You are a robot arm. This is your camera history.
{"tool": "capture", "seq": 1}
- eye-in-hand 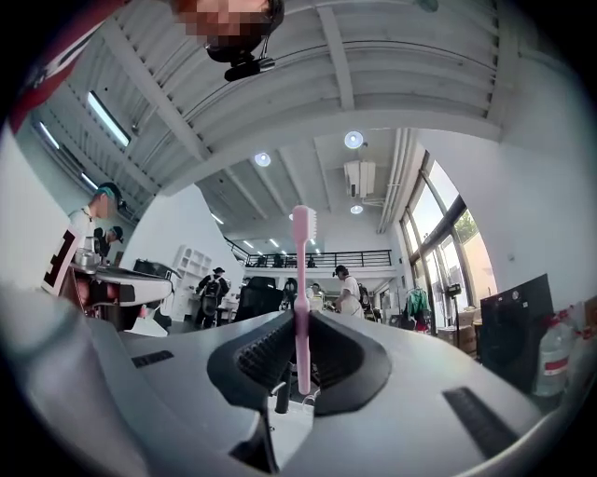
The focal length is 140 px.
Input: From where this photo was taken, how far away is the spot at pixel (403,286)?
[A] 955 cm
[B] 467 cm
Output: [B] 467 cm
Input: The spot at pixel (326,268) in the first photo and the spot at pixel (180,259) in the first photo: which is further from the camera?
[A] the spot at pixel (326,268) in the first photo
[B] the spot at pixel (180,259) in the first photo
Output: [A] the spot at pixel (326,268) in the first photo
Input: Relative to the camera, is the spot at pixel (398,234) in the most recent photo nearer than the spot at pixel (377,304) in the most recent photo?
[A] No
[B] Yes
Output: [B] Yes
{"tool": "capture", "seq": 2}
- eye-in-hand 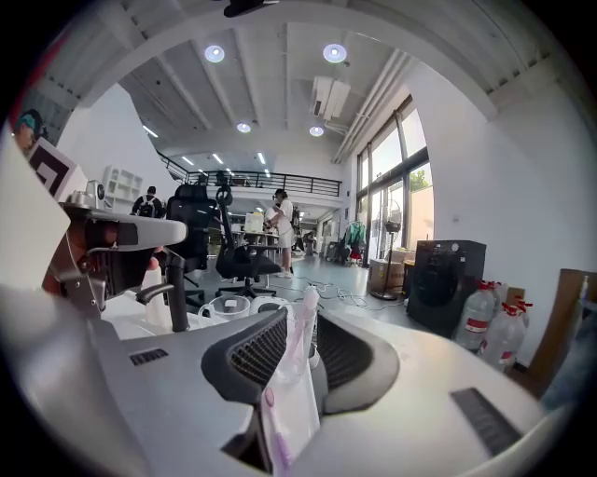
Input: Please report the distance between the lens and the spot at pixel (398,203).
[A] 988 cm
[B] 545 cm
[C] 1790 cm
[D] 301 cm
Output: [D] 301 cm
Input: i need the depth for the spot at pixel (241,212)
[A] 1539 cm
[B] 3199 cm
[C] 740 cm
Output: [C] 740 cm
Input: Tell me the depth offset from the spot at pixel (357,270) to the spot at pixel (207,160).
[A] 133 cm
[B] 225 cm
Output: [B] 225 cm
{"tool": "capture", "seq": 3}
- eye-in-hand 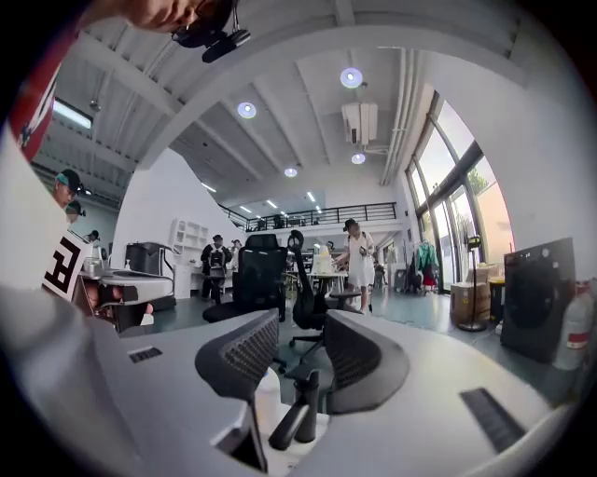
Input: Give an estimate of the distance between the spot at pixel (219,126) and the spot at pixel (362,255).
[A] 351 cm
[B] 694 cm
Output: [B] 694 cm
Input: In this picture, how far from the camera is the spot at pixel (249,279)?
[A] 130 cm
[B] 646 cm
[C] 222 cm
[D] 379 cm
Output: [A] 130 cm
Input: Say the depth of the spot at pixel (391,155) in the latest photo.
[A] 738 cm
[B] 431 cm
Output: [B] 431 cm
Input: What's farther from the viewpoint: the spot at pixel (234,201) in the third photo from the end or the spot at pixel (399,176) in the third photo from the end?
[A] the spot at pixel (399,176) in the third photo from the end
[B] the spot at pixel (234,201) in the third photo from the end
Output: [B] the spot at pixel (234,201) in the third photo from the end
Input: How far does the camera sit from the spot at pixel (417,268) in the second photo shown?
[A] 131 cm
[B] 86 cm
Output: [A] 131 cm
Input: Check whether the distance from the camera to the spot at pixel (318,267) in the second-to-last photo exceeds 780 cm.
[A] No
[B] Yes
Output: [A] No
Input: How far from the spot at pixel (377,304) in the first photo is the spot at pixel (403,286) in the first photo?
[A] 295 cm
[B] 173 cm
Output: [A] 295 cm
